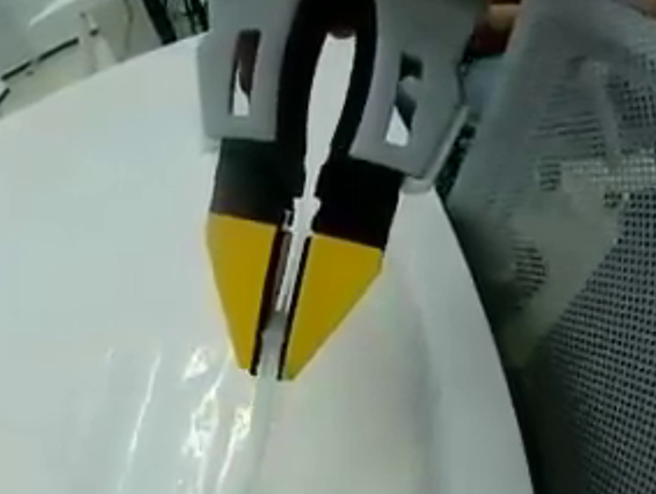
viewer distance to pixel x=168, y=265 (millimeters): 349
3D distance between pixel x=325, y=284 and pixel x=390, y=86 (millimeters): 65
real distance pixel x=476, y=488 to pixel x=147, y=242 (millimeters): 300
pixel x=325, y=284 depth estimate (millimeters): 154
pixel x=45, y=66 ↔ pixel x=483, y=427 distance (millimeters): 5102
